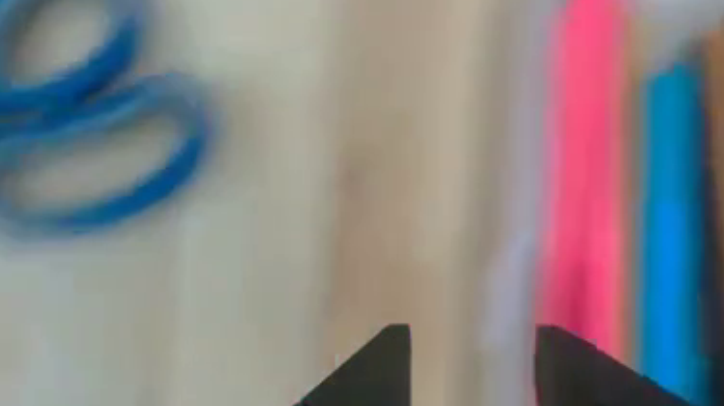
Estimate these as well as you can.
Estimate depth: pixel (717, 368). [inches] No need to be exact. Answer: 7 inches
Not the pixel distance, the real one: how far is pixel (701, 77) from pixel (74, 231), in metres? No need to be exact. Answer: 0.19 metres
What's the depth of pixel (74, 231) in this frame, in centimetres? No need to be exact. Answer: 18 centimetres
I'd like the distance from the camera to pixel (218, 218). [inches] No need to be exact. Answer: 8 inches
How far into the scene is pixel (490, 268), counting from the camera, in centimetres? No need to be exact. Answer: 19 centimetres
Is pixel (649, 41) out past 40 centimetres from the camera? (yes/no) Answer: no
